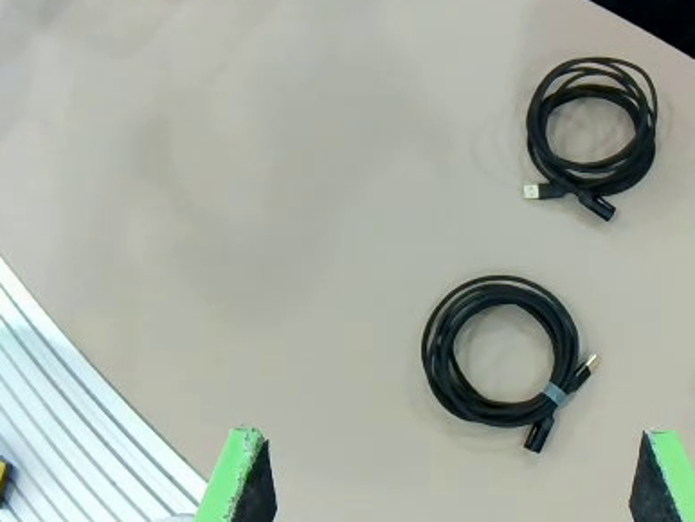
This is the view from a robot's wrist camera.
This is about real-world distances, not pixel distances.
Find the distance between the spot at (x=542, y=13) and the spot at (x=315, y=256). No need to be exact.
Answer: approximately 34 cm
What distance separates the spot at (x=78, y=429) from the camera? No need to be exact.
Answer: approximately 76 cm
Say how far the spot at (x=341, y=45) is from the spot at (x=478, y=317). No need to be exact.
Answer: approximately 32 cm
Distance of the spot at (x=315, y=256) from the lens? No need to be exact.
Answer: approximately 59 cm
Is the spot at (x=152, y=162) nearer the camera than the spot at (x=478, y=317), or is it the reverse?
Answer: the spot at (x=478, y=317)
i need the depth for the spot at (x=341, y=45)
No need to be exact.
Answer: approximately 66 cm
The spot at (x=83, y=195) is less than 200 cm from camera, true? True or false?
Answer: true
